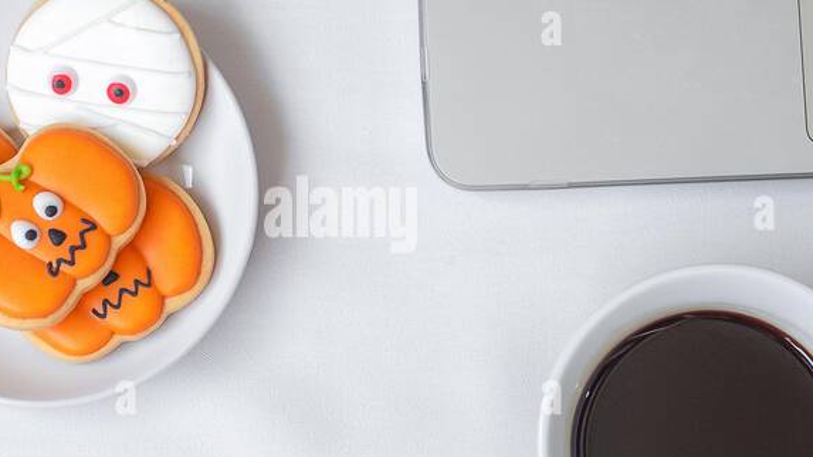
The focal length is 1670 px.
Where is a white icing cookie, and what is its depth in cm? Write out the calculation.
Location: (108, 67)
Endpoints: (14, 36), (205, 98)
Span in pixels = √((205 − 14)² + (98 − 36)²) = 201 px
True span ≈ 5.4 cm
Distance from the camera = focal length × true span / span in pixels = 1670 × 5.4 / 201 = 44.9 cm
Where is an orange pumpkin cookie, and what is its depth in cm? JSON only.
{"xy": [40, 224], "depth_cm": 43.7}
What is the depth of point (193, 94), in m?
0.457
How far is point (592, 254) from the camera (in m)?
0.481
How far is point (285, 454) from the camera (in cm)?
47.8
